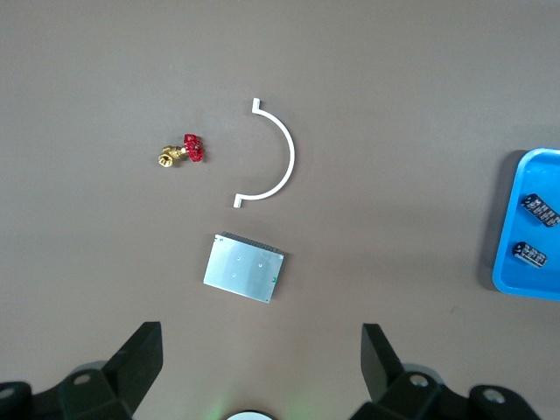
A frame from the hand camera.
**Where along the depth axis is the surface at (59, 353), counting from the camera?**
It's roughly 71.6 cm from the lens.

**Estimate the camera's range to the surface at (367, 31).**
58.4 cm or so.

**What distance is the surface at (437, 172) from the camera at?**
Around 61.3 cm.

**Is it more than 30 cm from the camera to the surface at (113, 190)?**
yes

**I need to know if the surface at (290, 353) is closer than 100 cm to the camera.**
yes

